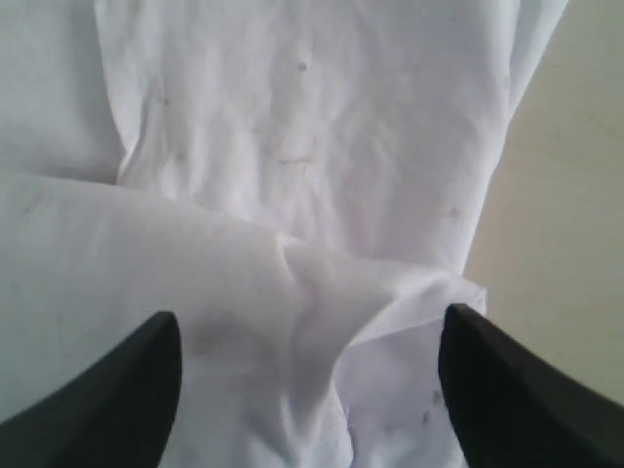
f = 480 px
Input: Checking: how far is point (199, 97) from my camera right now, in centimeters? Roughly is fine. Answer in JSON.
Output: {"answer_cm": 18}
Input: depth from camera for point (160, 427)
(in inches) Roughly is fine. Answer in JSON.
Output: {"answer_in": 4}
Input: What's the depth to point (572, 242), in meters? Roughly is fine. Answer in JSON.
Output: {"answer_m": 0.18}
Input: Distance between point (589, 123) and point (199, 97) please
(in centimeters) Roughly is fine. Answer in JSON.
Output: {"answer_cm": 14}
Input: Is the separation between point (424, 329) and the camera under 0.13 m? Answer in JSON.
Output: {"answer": false}
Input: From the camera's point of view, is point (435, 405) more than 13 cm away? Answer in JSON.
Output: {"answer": true}
